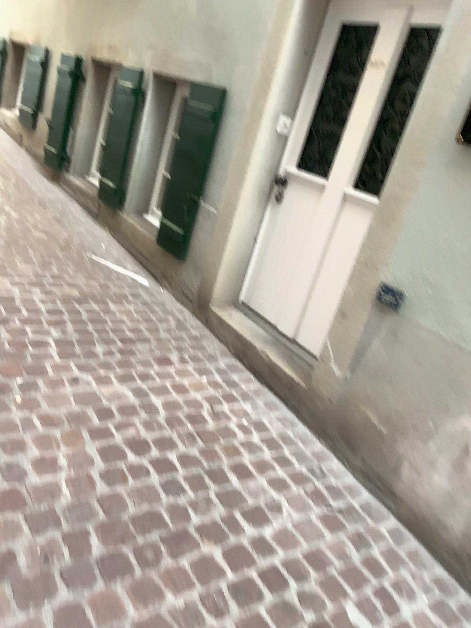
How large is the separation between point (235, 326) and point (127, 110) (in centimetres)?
215

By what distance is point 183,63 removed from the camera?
3.41 meters

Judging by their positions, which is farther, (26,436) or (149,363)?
(149,363)

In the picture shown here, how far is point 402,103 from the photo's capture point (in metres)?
2.16

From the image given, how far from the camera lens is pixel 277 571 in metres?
1.59

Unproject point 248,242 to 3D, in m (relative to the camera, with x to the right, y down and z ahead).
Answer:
(0.08, -0.37, 3.05)

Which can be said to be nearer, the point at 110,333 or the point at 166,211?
the point at 110,333

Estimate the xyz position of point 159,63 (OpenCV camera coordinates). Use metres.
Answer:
(-0.53, -1.70, 3.67)

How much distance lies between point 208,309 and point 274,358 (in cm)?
61

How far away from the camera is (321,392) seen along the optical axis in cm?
236

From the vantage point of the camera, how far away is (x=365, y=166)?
99.1 inches

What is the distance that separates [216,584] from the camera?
151 centimetres

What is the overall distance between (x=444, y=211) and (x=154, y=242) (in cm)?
222

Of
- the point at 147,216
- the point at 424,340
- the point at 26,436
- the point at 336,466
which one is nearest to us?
the point at 26,436

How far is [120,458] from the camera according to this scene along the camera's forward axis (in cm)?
184

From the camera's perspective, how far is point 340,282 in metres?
2.54

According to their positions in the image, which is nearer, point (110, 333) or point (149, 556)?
point (149, 556)

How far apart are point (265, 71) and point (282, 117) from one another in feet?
0.82

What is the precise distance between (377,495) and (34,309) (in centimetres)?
181

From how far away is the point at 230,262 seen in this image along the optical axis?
3.04m

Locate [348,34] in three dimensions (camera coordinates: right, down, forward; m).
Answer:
(0.56, -1.34, 2.58)

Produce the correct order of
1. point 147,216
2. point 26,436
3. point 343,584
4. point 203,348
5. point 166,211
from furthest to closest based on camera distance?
point 147,216 > point 166,211 > point 203,348 > point 26,436 > point 343,584

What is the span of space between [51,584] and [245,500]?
0.72 m
